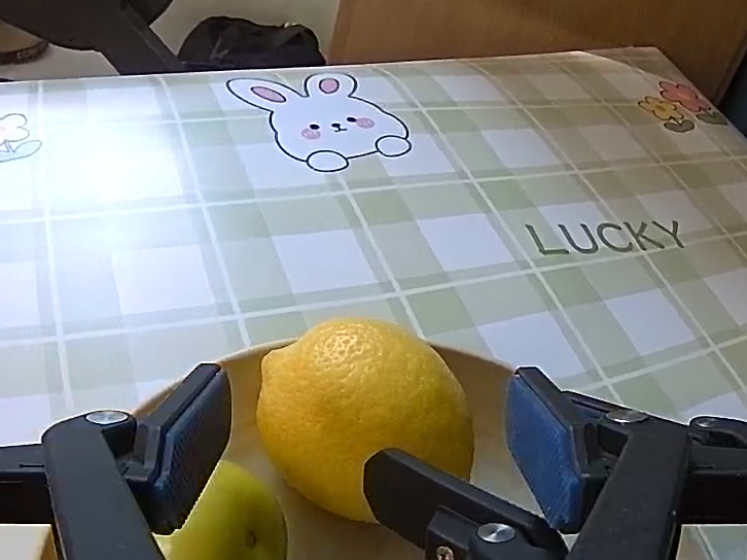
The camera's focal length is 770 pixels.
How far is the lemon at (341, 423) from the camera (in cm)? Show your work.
Real size ≈ 5.4 cm
Opposite edges: (271, 457), (451, 372)
Size in pixels = √((451 − 271)² + (457 − 372)²) = 199 px
Distance from the camera = focal length × real size ÷ size in pixels = 770 × 5.4 ÷ 199 = 20.9 cm
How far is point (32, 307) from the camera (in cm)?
25.6
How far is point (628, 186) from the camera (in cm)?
39.2
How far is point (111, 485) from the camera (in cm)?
8.2
